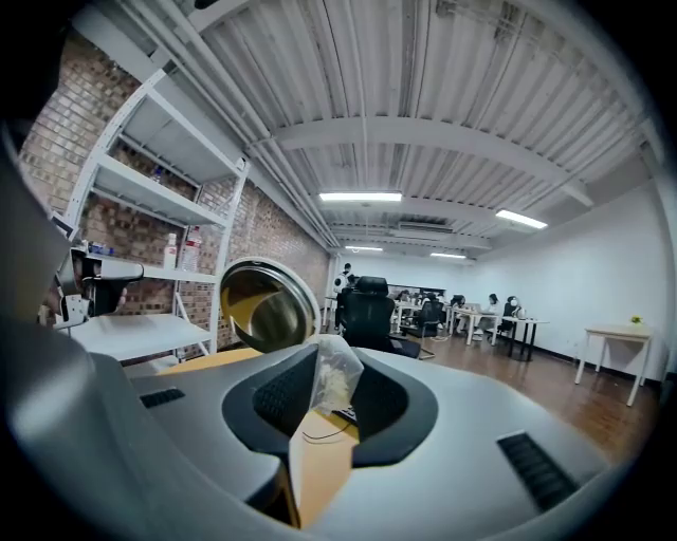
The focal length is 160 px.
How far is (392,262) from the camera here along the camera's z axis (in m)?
4.560

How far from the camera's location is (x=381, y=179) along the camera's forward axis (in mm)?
2440

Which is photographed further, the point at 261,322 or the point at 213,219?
the point at 213,219

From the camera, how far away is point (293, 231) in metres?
3.330

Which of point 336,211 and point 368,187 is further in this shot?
point 336,211

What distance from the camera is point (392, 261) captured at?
14.980 feet

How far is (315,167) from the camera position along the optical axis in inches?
92.22

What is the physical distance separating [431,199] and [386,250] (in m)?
2.115

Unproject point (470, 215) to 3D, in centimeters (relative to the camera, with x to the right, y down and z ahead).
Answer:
(264.9, -109.3, 251.7)

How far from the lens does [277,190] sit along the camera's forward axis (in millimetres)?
2478

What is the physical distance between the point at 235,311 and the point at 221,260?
43.39 inches

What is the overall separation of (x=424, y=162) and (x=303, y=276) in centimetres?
350.1

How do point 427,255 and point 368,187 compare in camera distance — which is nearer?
point 368,187

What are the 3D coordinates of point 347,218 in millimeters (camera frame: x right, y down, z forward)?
(310, -1378, 4093)

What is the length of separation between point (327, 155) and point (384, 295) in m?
2.101

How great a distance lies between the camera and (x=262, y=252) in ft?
7.897

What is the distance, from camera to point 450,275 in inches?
164.17
